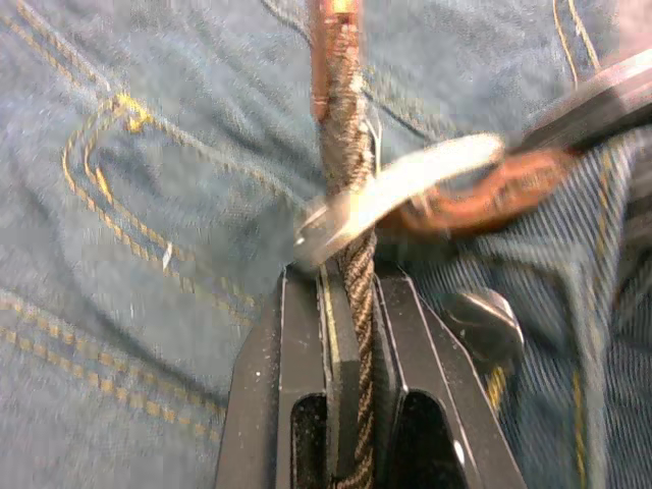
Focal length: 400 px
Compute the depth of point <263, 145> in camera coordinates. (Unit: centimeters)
13.8
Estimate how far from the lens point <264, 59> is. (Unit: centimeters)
15.7
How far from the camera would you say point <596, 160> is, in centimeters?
7.7
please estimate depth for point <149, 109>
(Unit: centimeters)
14.1
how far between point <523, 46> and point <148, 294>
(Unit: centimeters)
18.6
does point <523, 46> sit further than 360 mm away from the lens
No.
